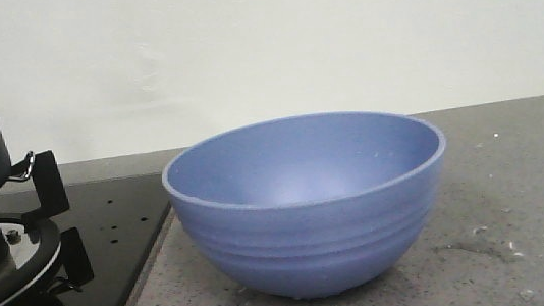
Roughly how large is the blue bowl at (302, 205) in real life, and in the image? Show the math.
Real span ~ 12.1 cm
Edge pixels: (183, 225), (436, 187)
Span in the image = sqrt((436 - 183)**2 + (225 - 187)**2) = 256 px
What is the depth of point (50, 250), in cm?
34.6
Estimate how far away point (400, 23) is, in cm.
54.7
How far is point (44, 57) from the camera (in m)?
0.547
